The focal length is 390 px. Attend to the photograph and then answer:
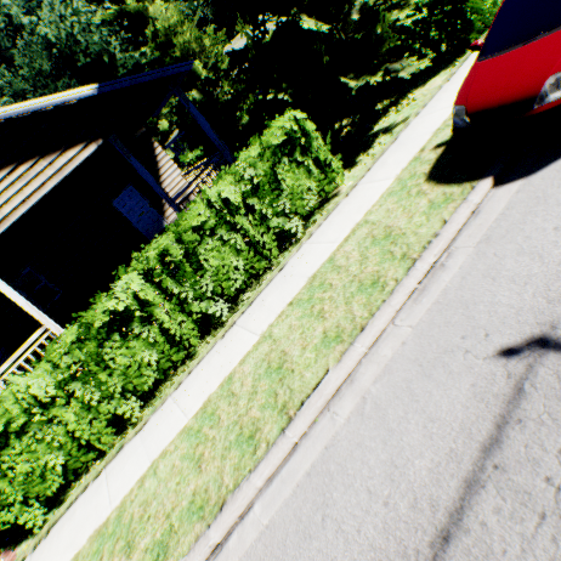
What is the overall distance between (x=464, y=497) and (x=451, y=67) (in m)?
10.9

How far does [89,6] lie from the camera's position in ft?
134

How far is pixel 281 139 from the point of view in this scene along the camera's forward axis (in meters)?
8.05

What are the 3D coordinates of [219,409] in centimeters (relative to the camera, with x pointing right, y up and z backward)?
(-93, -193, -564)

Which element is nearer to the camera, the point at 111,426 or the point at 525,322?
the point at 525,322

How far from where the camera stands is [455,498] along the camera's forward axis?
3073 millimetres

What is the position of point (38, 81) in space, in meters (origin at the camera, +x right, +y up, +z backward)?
(-25.78, 20.96, -39.47)

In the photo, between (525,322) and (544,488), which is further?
(525,322)

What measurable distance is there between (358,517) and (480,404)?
1436 millimetres

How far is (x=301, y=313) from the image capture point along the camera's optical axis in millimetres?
6187

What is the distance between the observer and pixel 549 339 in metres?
3.61

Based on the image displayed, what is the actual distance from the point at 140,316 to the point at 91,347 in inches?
40.6

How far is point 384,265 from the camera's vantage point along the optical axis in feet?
19.0

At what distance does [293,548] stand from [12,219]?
10.3 m

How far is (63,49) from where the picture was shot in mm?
39271

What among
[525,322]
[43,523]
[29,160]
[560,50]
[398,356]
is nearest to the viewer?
[525,322]

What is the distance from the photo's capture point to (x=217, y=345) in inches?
284

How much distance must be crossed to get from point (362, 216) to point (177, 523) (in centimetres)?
569

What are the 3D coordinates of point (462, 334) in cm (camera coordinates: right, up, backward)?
(184, -57, -420)

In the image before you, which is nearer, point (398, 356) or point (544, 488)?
point (544, 488)

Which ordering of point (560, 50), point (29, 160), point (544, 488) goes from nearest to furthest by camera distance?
1. point (544, 488)
2. point (560, 50)
3. point (29, 160)

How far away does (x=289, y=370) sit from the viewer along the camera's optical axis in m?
5.30

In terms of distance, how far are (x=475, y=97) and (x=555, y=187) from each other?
1.80 meters
